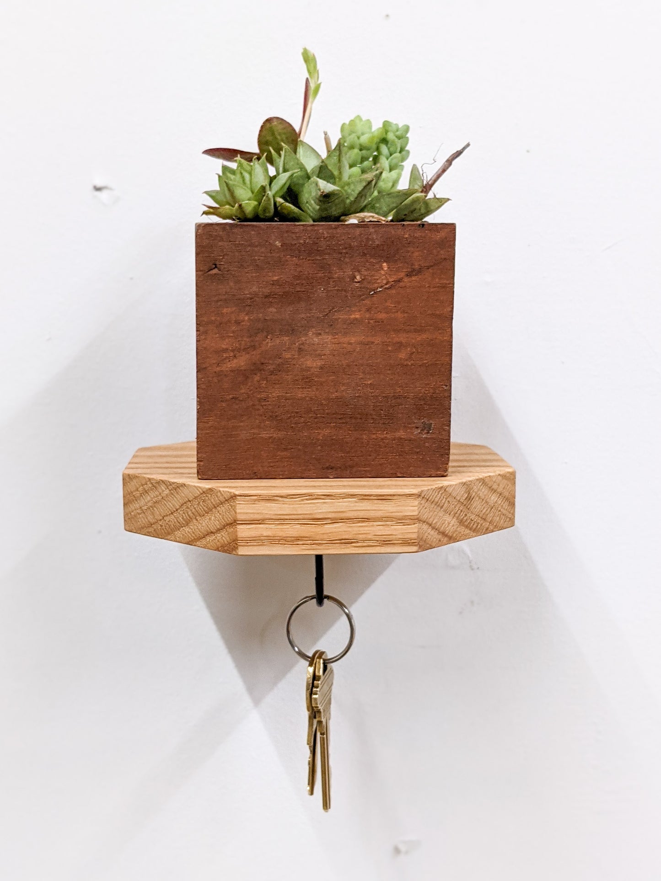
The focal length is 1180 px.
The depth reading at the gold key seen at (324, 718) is 44.1 centimetres.
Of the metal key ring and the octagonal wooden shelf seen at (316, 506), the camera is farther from the metal key ring.
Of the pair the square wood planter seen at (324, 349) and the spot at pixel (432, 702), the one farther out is the spot at pixel (432, 702).
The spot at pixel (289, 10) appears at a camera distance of 47.0 centimetres.
